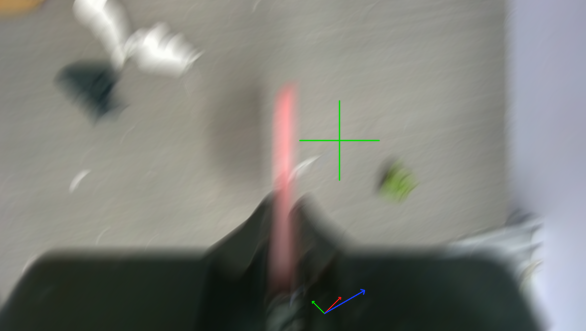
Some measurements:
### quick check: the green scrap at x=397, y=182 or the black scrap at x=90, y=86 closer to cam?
black scrap

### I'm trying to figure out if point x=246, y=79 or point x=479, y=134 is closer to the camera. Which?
point x=246, y=79

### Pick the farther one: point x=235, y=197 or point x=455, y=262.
point x=235, y=197

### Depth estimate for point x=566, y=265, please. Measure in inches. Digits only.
15.8

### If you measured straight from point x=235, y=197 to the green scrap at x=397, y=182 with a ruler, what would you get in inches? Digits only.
7.3

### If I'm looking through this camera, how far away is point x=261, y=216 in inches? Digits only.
4.6

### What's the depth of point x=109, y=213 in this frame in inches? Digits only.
12.3

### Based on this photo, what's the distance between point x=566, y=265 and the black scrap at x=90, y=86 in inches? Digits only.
24.2

